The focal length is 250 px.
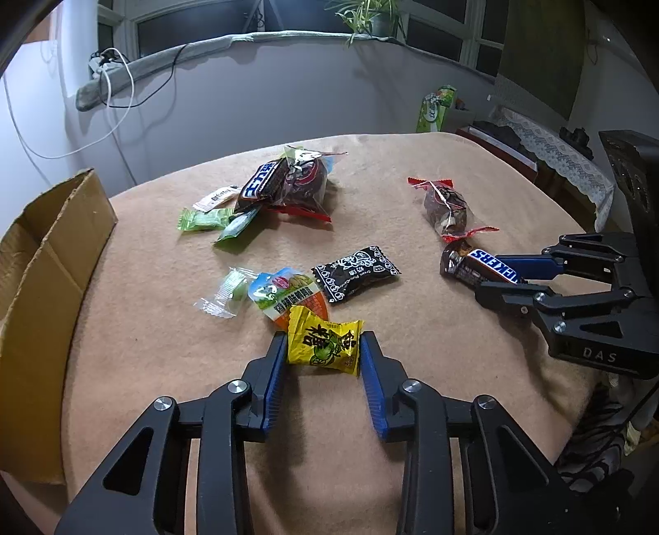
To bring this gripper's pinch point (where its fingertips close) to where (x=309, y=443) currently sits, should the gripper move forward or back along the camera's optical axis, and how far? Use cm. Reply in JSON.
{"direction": "back", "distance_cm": 3.6}

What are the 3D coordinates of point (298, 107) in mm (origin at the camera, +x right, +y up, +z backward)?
(-73, 465, -600)

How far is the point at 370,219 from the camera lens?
0.198 metres

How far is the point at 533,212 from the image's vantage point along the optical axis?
23.7 cm

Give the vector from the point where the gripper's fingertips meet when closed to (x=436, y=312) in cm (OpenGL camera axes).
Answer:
(6.8, 1.1, -1.2)

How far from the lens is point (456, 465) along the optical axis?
0.084 meters

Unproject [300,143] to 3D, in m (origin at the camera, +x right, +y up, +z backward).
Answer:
(-0.031, 0.167, -0.296)

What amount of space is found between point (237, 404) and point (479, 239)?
8.50 inches

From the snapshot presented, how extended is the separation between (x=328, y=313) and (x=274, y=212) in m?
0.101

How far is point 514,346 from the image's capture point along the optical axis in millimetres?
126

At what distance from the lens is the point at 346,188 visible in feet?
0.745

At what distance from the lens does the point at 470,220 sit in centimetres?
18.5

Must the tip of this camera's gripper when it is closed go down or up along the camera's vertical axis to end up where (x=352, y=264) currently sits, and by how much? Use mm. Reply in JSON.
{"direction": "up", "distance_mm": 40}

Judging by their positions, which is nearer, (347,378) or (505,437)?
(505,437)

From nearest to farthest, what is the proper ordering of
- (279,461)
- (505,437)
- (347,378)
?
1. (505,437)
2. (279,461)
3. (347,378)

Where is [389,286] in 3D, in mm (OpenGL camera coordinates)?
(40, -8, -155)

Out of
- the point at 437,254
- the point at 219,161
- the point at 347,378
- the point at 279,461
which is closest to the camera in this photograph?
the point at 279,461

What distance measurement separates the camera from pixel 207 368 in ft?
0.375

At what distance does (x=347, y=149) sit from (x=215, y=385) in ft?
0.949

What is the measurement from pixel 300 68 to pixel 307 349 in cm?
70.8

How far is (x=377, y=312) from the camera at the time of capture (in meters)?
0.142

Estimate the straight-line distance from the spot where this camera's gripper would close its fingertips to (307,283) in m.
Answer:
0.032

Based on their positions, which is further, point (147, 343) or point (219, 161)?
point (219, 161)

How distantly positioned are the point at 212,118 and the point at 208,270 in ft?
1.904

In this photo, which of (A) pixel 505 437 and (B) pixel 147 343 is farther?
(B) pixel 147 343

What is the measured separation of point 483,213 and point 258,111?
0.609 m

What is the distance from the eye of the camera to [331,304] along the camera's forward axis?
145mm
